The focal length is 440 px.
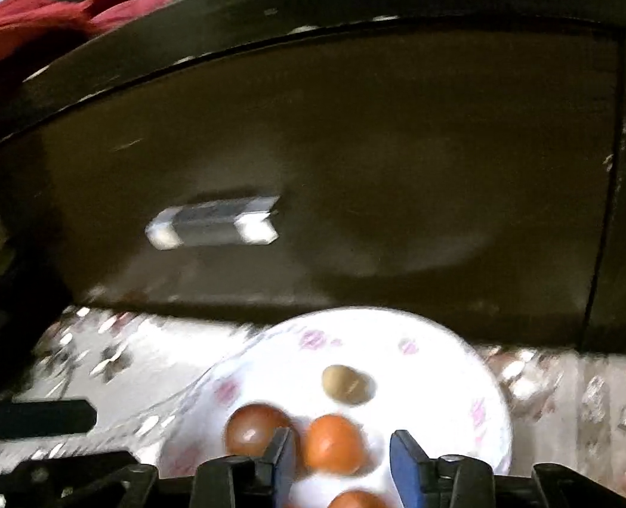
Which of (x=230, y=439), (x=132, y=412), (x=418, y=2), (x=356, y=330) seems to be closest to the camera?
(x=418, y=2)

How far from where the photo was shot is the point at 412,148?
0.680 feet

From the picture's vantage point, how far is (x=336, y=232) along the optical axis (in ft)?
0.832

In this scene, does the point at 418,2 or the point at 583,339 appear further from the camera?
the point at 583,339

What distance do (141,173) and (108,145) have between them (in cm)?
3.2

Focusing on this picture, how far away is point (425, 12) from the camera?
16.4 cm

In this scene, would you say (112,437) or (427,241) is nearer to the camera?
(427,241)

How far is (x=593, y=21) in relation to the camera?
137 mm

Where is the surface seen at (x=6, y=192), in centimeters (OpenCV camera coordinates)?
(-28.3, -7.0, 33.8)

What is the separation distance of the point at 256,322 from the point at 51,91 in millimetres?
229

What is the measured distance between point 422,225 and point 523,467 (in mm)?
137

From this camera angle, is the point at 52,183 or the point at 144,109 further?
the point at 52,183

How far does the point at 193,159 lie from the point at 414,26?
0.481 ft

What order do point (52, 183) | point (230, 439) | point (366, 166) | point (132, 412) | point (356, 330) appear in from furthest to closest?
point (52, 183) > point (132, 412) > point (356, 330) > point (366, 166) > point (230, 439)

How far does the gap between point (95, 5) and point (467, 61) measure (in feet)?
1.307

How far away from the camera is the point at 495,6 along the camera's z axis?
15.1 centimetres

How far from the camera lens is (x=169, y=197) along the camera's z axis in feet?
0.912

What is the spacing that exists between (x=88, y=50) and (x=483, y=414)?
0.973ft

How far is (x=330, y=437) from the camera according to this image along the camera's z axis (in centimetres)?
19.4

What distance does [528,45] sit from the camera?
156 millimetres

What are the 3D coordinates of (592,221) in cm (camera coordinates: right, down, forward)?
(13.9, -2.2, 19.1)

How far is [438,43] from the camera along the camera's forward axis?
0.562 feet

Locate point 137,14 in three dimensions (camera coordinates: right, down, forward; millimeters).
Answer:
(-145, -204, 308)
